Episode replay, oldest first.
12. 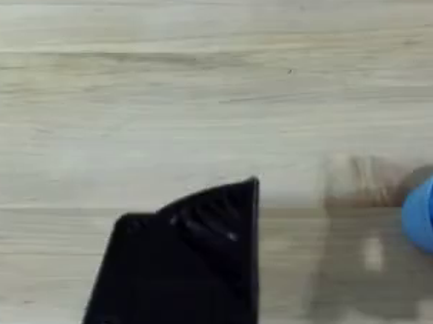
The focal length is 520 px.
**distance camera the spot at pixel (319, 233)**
It's about 43.6 cm away.

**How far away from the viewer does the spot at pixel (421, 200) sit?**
It's roughly 35.8 cm from the lens.

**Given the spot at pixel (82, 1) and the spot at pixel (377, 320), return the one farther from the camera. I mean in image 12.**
My answer is the spot at pixel (82, 1).

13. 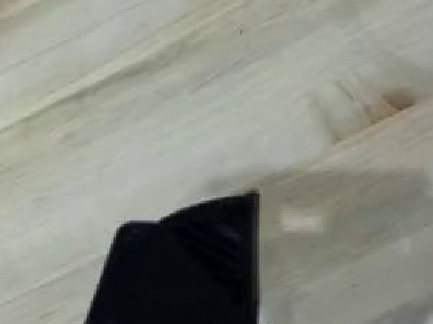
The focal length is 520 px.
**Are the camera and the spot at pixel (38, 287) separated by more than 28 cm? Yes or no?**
yes

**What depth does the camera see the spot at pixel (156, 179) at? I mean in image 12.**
Around 45.9 cm.

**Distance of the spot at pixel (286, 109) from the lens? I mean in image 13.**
43.5 cm or so.

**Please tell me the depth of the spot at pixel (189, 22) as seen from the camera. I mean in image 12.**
I'd say 48.4 cm.

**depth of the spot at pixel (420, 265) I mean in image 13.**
40.2 cm.

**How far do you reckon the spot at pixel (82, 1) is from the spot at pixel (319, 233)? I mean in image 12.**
Close to 30.7 cm.

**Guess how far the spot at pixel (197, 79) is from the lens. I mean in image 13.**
I'd say 45.3 cm.

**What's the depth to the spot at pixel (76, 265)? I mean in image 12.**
Close to 45.2 cm.

